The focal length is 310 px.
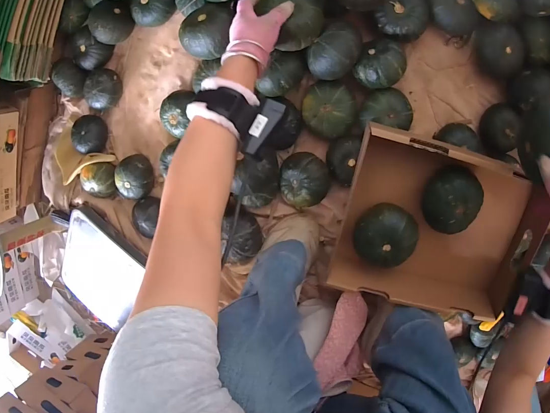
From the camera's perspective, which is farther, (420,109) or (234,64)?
(420,109)

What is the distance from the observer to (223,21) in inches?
15.89

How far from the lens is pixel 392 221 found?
43.9cm

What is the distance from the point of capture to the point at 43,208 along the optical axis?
77.8 centimetres

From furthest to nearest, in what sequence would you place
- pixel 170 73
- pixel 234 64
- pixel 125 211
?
pixel 125 211 → pixel 170 73 → pixel 234 64

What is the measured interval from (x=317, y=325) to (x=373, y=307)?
0.17 meters

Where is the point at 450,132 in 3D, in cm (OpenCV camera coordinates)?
(29.6, -11.6, 45.0)

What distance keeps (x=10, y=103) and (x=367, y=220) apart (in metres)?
0.80

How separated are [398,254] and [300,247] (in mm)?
156

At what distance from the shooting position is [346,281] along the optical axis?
48.0cm

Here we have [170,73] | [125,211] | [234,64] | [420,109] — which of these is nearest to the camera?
[234,64]

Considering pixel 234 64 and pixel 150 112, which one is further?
pixel 150 112

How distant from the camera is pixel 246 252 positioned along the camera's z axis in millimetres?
582

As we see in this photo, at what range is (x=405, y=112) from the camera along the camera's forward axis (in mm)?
438

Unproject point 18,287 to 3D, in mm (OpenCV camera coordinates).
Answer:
(-897, 321, 798)

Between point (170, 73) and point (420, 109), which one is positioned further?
point (170, 73)

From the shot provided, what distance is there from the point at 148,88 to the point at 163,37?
0.11 m

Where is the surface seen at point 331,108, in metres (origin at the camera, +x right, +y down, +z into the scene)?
(0.092, -0.154, 0.471)

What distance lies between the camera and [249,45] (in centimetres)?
33.3

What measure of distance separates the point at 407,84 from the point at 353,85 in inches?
3.98

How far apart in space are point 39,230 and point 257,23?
70.6 centimetres

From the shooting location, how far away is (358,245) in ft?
1.56

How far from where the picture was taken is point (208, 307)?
249mm
